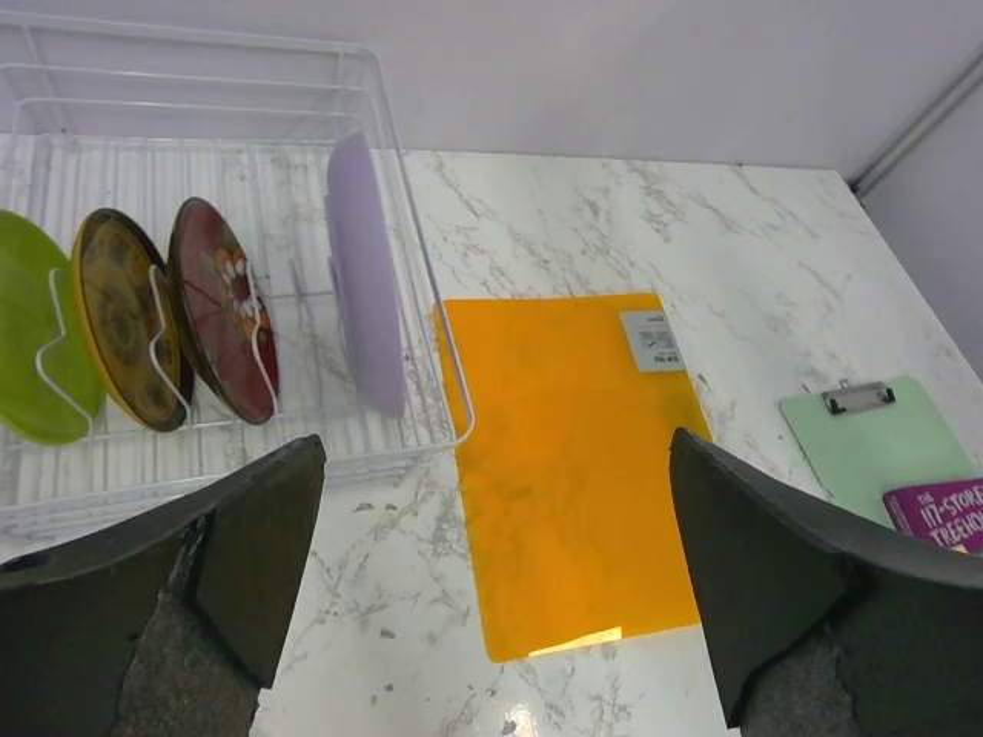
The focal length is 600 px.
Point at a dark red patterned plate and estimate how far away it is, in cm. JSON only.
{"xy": [221, 306], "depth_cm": 40.5}
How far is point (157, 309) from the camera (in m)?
0.425
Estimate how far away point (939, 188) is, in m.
0.826
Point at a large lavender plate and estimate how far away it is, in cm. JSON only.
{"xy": [366, 271], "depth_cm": 33.9}
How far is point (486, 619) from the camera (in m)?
0.438
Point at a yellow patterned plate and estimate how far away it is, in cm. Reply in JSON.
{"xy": [119, 323], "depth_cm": 39.0}
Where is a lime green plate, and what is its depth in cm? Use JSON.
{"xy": [31, 355], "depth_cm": 35.4}
